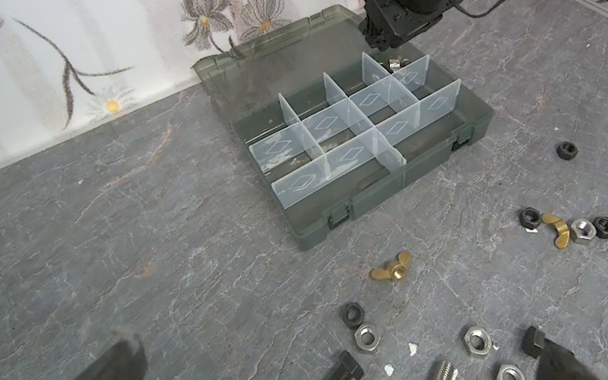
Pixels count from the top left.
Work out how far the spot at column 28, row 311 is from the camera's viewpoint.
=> 48.6 cm
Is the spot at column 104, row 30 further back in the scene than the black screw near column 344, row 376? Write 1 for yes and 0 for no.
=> 1
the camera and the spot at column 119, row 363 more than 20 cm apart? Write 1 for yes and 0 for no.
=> 0
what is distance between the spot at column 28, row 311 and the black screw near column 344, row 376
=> 35.8 cm
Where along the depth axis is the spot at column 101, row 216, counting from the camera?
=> 54.4 cm
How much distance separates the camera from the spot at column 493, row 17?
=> 66.4 cm
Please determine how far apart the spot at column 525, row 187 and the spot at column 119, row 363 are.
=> 49.8 cm
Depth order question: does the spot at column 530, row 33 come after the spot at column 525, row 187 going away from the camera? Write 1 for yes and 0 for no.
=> 1
